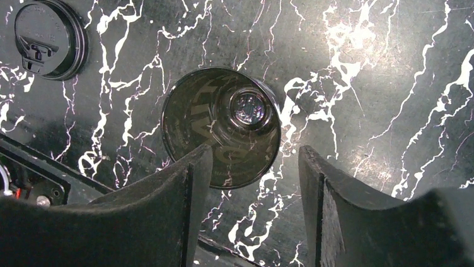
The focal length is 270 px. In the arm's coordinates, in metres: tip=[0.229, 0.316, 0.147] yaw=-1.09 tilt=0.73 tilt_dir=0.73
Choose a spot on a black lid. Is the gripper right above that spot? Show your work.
Black lid: pixel (50, 39)
Where the gripper would land: (286, 114)
Error right in the picture ≈ -0.253 m
Error up in the picture ≈ 0.079 m
Picture right, in the arm's axes = (cos(yaw), sin(yaw)) = (cos(-1.09), sin(-1.09)) = (0.462, -0.887)
Picture up, in the arm's axes = (-sin(yaw), cos(yaw)) = (0.887, 0.462)
Move = error right * picture right + error up * picture up = -0.253 * (0.462, -0.887) + 0.079 * (0.887, 0.462) = (-0.047, 0.261) m
Target = tip + move = (0.229, 0.316) + (-0.047, 0.261) = (0.182, 0.577) m
Distance to move = sqrt((-0.047)^2 + 0.261^2) = 0.265 m
Lined up (within 0.02 m)? 0.265 >= 0.02, so no
